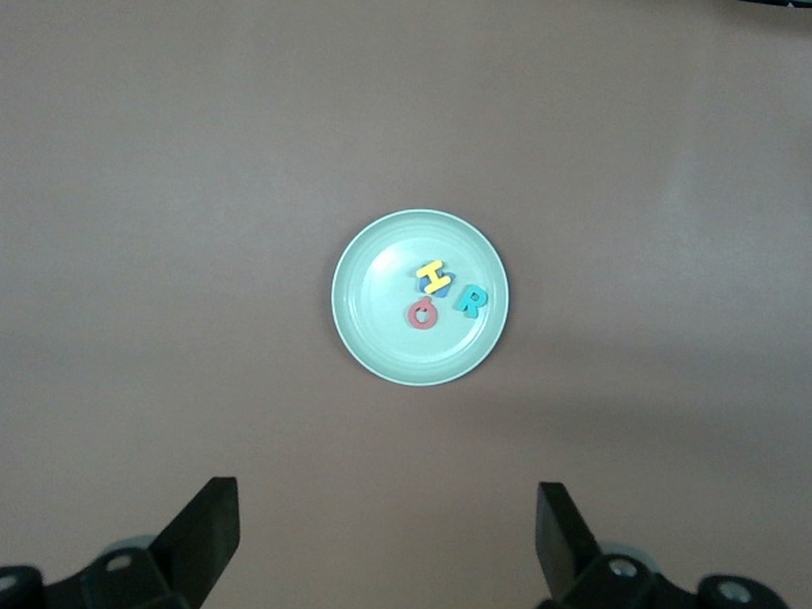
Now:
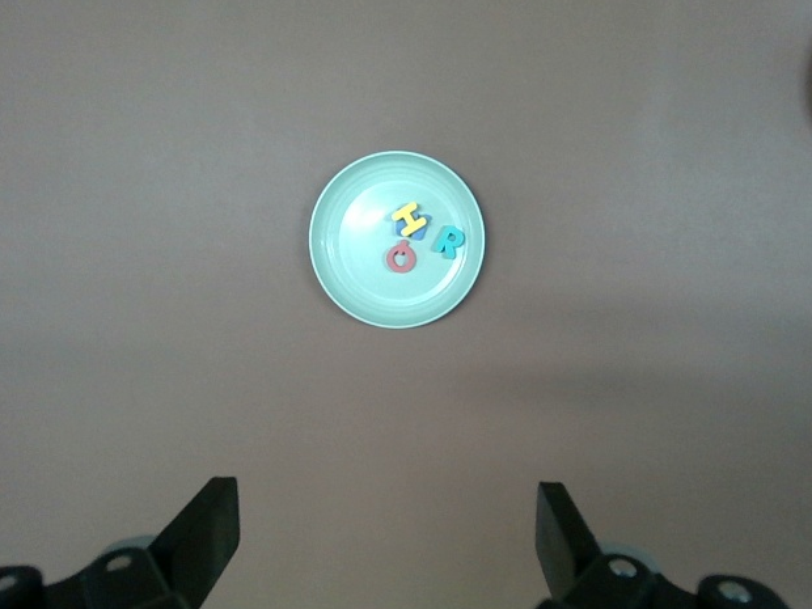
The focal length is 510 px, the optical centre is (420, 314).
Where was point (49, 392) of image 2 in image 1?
[51, 430]
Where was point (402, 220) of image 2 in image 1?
[426, 277]
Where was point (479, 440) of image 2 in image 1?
[491, 503]
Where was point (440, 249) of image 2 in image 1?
[463, 308]
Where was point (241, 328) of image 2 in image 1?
[255, 375]
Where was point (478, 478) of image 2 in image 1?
[488, 543]
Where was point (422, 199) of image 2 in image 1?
[447, 257]
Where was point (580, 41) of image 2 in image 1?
[610, 113]
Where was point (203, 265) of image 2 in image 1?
[222, 310]
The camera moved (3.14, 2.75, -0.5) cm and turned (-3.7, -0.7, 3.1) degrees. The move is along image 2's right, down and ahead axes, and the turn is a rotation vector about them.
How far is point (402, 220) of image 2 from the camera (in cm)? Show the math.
Same point in image 1: (426, 277)
Lens distortion: small
Corrected for the turn = (426, 277) rotated by (3.7, 0.7, -3.1) degrees = (429, 243)
Shift in x = 429 - 402 = 27 px
Pixels from centre = 429 - 420 = 9 px
Depth = (focal length * move right - pixels from centre * move ahead) / shift = (510 * 3.14 - 9 * (-0.5)) / 27 = (1601.4 - (-4.5)) / 27 = 1605.9 / 27 = 59.5 cm
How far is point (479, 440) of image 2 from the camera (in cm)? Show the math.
Same point in image 1: (491, 503)
Lens distortion: small
Corrected for the turn = (491, 503) rotated by (3.7, 0.7, -3.1) degrees = (505, 463)
Shift in x = 505 - 479 = 26 px
Pixels from centre = 505 - 420 = 85 px
Depth = (focal length * move right - pixels from centre * move ahead) / shift = (510 * 3.14 - 85 * (-0.5)) / 26 = (1601.4 - (-42.5)) / 26 = 1643.9 / 26 = 63.2 cm
